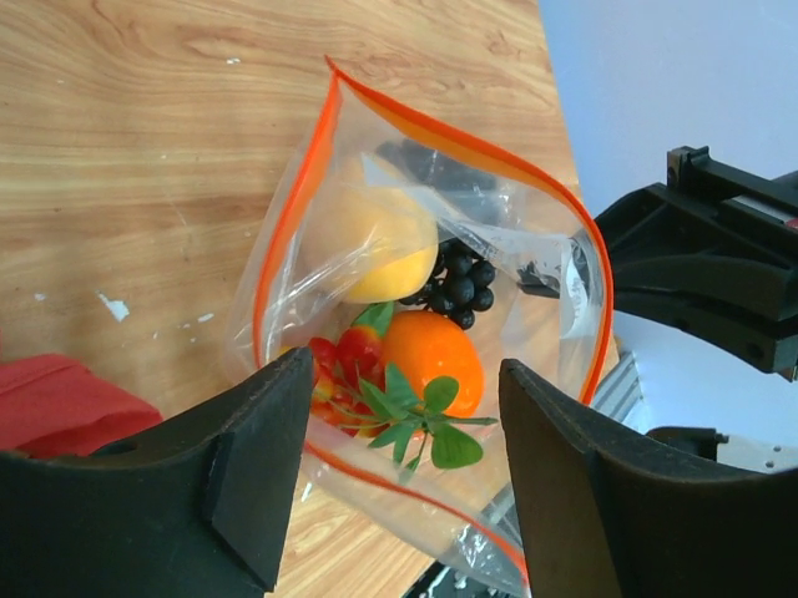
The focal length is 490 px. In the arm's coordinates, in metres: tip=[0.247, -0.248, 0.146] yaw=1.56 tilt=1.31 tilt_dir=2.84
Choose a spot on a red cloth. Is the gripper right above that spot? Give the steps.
Red cloth: at (59, 410)
Going straight down, the gripper lands at: (196, 393)
Gap right in the picture ≈ -0.064 m
Gap up in the picture ≈ -0.016 m
Picture right, in the arm's axes = (cos(yaw), sin(yaw)) = (cos(1.56), sin(1.56)) = (0.011, 1.000)
Picture up, in the arm's axes = (-sin(yaw), cos(yaw)) = (-1.000, 0.011)
Move = gap right × picture right + gap up × picture up = -0.064 × (0.011, 1.000) + (-0.016) × (-1.000, 0.011) = (0.015, -0.064) m
New position = tip + move = (0.247, -0.248) + (0.015, -0.064) = (0.262, -0.312) m
Length of the move = √(0.015² + (-0.064)²) = 0.066 m
Lined up (within 0.02 m)? 0.066 ≥ 0.02, so no
